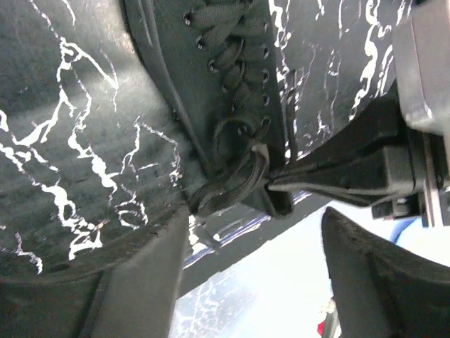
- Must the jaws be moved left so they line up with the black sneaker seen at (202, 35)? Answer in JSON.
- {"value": true}
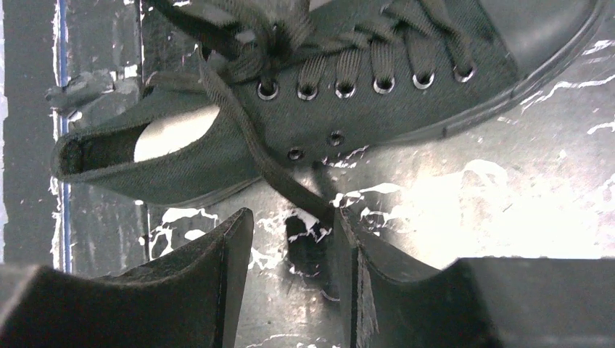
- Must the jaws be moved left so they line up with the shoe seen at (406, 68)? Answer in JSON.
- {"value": false}
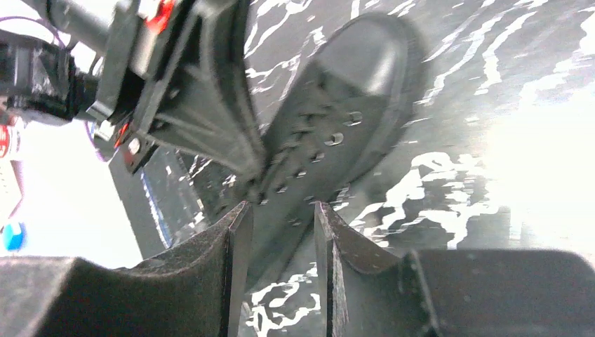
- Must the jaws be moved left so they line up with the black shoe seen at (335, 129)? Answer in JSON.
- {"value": false}
